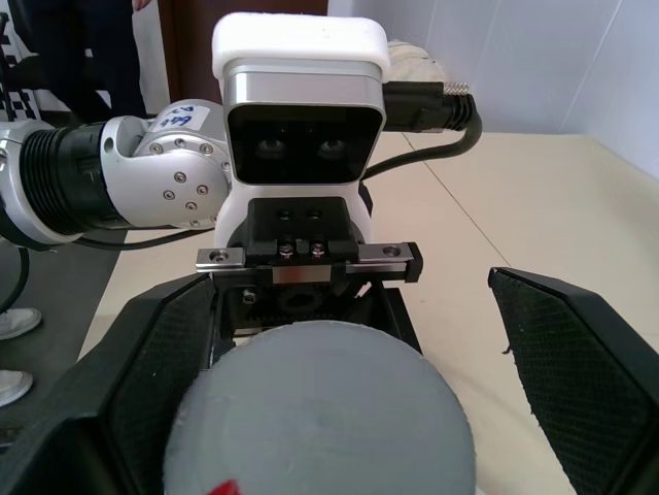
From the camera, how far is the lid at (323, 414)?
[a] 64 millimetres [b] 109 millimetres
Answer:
[a] 64 millimetres
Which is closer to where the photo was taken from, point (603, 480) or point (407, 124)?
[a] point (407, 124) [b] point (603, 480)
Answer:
[b] point (603, 480)
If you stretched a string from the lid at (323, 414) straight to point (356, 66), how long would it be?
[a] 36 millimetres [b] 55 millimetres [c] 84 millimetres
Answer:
[c] 84 millimetres
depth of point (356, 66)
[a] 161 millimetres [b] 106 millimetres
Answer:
[b] 106 millimetres
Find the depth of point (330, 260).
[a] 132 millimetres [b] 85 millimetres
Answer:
[a] 132 millimetres
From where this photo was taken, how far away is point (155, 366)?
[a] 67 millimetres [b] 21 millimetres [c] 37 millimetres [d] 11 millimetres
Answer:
[a] 67 millimetres
